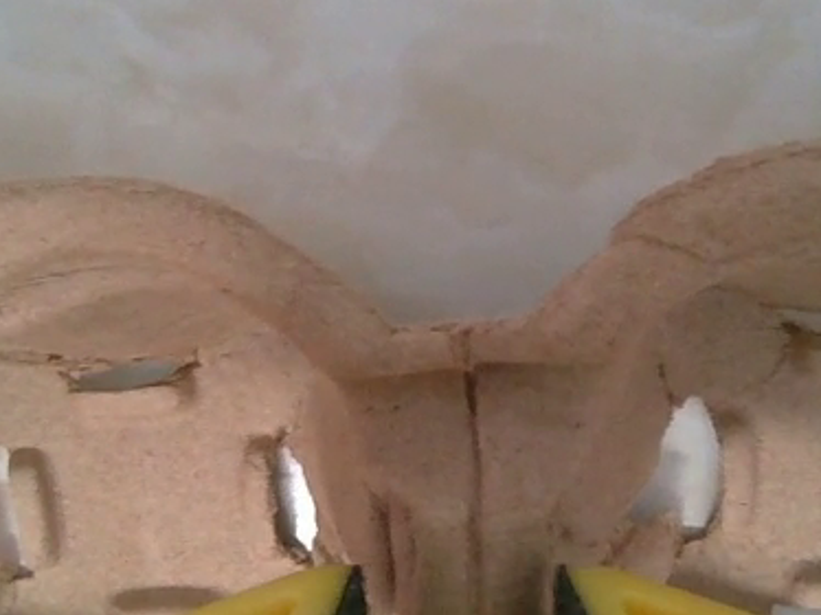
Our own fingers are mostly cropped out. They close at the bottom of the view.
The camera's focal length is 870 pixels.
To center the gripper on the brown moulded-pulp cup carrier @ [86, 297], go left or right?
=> left
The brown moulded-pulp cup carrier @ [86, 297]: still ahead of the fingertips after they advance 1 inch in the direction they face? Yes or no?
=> no
